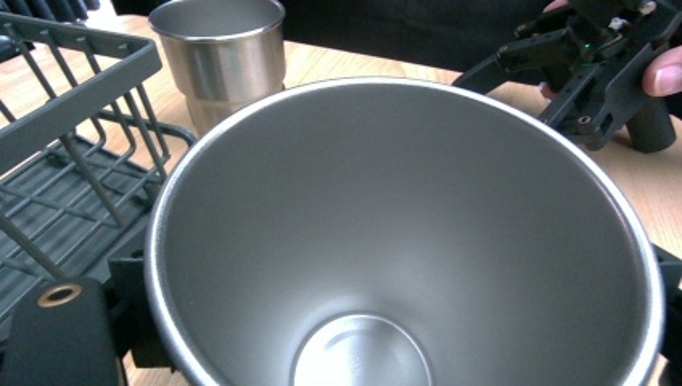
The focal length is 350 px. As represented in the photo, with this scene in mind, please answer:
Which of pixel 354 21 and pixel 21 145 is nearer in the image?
pixel 21 145

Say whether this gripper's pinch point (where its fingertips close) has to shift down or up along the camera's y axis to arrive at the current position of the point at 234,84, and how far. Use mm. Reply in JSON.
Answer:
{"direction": "up", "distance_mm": 71}

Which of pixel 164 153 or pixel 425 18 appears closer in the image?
pixel 164 153

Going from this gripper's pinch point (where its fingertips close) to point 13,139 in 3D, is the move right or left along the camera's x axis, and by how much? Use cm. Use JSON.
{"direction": "left", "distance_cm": 9.8}

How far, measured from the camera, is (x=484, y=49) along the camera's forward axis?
1.01 m

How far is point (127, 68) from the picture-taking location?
4.79 inches

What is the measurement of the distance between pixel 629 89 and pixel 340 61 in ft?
0.78

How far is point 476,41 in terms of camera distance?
1.00 meters

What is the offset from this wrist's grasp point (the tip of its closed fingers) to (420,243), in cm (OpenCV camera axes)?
(1.4, 0.7, -1.1)

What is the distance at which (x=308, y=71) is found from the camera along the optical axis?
332 millimetres

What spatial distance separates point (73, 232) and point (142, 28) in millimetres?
338

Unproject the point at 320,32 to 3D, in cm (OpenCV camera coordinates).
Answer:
(-6.9, -54.2, 117.6)

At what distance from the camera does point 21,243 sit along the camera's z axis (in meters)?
0.11

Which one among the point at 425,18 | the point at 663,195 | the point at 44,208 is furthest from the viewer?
the point at 425,18

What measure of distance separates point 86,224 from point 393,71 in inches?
10.88

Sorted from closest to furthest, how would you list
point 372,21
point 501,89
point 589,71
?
point 589,71 < point 501,89 < point 372,21

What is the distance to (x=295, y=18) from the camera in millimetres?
1184

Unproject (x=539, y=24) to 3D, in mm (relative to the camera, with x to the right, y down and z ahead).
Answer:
(144, -123, 252)

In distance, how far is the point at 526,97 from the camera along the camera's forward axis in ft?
1.00

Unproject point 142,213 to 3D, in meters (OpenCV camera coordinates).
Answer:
(-0.102, 0.010, 0.178)

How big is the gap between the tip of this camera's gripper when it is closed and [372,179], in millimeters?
19

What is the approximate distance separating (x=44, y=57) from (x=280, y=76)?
29.0 centimetres

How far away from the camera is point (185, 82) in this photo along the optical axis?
0.678 ft

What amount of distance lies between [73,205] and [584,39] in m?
0.29

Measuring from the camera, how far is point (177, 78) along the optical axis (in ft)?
0.68

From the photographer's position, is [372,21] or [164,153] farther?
[372,21]

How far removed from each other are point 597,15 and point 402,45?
965 mm
